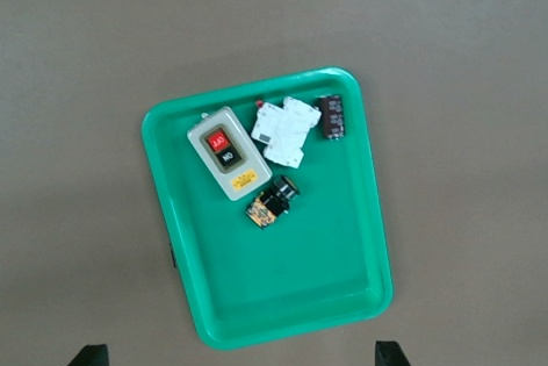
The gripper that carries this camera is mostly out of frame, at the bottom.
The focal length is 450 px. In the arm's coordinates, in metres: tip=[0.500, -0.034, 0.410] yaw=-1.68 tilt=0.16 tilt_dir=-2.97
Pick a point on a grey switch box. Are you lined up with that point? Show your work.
Grey switch box: at (228, 152)
Going straight down, the gripper lands at: (249, 160)
Offset right in the picture: about -0.024 m
Offset up in the picture: about 0.009 m
Picture right, in the arm's axes = (cos(yaw), sin(yaw)) = (cos(-1.68), sin(-1.68)) = (-0.109, -0.994)
Picture up, in the arm's axes = (-sin(yaw), cos(yaw)) = (0.994, -0.109)
Move = offset right * picture right + offset up * picture up = -0.024 * (-0.109, -0.994) + 0.009 * (0.994, -0.109) = (0.012, 0.023) m
Target = tip + move = (0.500, -0.034) + (0.012, 0.023) = (0.512, -0.011) m
Length of the move = sqrt(0.012^2 + 0.023^2) = 0.026 m
Lined up (within 0.02 m)? 0.026 >= 0.02, so no
